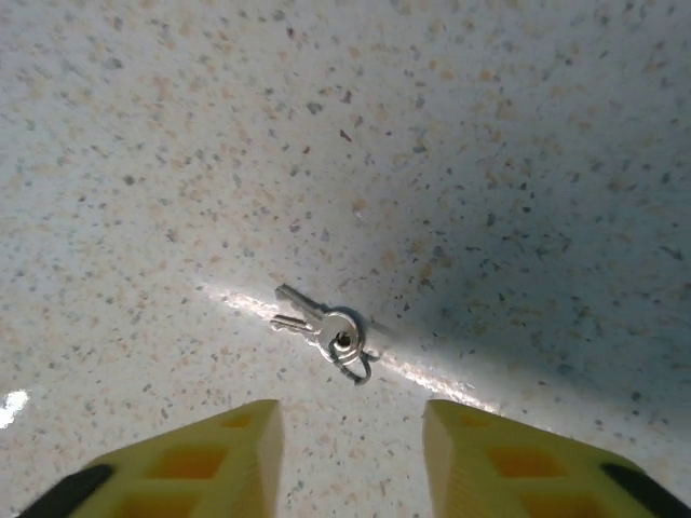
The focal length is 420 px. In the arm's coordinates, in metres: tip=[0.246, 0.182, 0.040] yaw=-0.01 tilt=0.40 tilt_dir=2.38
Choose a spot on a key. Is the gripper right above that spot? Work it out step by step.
Key: pixel (324, 332)
Going straight down, the gripper lands at: (387, 357)
Offset right in the image ≈ -0.020 m
Offset up in the image ≈ 0.006 m
Image right, in the arm's axes = (cos(yaw), sin(yaw)) = (cos(-0.01), sin(-0.01)) = (1.000, -0.010)
Image up, in the arm's axes = (-sin(yaw), cos(yaw)) = (0.010, 1.000)
Move = offset right × image right + offset up × image up = -0.020 × (1.000, -0.010) + 0.006 × (0.010, 1.000) = (-0.020, 0.006) m
Target = tip + move = (0.246, 0.182) + (-0.020, 0.006) = (0.226, 0.188) m
Distance to move = √((-0.020)² + 0.006²) = 0.021 m
Lined up (within 0.02 m)? 0.021 ≥ 0.02, so no
